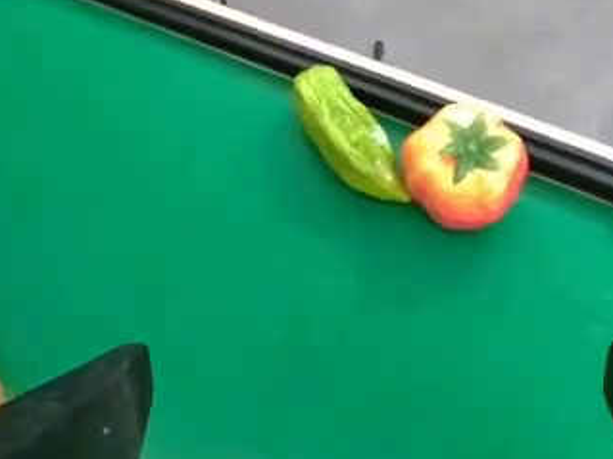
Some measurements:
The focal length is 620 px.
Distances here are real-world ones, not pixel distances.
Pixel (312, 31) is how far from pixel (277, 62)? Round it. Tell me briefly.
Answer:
Around 128 cm.
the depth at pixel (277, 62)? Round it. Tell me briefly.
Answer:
Its depth is about 52 cm.
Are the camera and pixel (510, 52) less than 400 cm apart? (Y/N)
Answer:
Y
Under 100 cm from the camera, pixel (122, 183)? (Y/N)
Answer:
Y
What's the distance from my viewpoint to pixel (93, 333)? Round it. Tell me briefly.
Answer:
Roughly 44 cm from the viewpoint.
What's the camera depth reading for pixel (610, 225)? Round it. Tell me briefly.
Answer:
Depth: 42 cm.
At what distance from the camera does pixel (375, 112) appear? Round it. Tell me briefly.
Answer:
Its depth is about 49 cm.
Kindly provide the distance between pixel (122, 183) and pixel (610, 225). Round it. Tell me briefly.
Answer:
Roughly 36 cm in a straight line.
